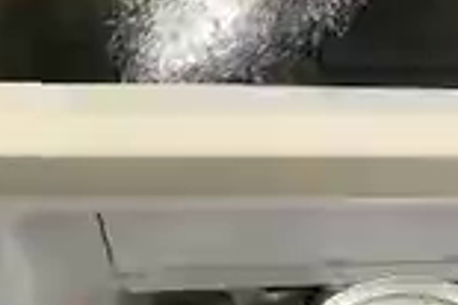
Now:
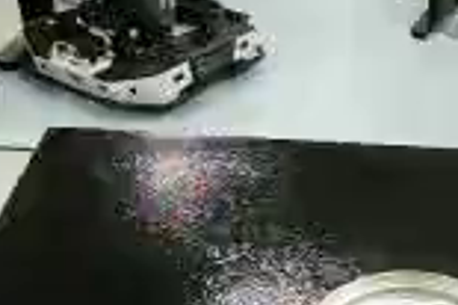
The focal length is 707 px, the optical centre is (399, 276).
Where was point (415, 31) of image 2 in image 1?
out of view
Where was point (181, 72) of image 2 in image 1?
out of view
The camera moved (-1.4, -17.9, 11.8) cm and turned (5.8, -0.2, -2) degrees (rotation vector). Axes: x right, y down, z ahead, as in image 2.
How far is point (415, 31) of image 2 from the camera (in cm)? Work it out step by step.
In image 1: out of view, so can't triangulate
Depth ≈ 277.0 cm
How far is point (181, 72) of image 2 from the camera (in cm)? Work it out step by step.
In image 1: out of view, so can't triangulate
Depth ≈ 204.0 cm
